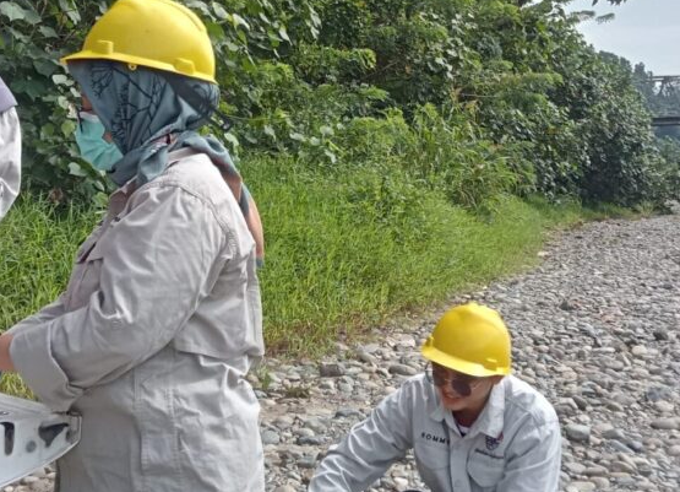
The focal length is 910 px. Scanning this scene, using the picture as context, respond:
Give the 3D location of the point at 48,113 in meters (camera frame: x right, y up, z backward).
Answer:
(-1.60, 0.73, -5.06)

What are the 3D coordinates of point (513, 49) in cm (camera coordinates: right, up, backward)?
(282, 318, -1469)

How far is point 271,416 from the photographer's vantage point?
4467 millimetres

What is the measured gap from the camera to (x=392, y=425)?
258cm

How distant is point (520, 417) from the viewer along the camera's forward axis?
2.37 metres

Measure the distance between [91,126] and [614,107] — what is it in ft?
59.2

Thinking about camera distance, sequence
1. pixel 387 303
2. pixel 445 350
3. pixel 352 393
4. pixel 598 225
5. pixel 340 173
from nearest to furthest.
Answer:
pixel 445 350
pixel 352 393
pixel 387 303
pixel 340 173
pixel 598 225

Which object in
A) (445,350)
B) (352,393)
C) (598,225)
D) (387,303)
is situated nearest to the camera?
(445,350)

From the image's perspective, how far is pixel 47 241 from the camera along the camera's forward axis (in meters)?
4.88

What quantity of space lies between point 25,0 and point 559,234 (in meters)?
10.4

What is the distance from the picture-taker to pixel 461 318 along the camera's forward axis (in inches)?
95.5

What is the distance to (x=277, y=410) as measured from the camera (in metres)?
4.57

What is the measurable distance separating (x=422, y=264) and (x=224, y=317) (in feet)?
18.8

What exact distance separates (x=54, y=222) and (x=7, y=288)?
62 cm

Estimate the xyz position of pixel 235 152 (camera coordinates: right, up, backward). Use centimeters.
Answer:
(-75, 67, -659)

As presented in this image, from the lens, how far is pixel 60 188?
17.0 feet

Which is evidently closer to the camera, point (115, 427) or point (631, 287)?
point (115, 427)

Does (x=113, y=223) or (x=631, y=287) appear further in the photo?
(x=631, y=287)

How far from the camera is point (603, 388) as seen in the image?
5.38m

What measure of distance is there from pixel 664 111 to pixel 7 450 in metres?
44.1

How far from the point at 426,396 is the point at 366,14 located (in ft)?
29.6

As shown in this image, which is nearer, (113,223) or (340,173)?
(113,223)

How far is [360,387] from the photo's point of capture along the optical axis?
4.99 meters
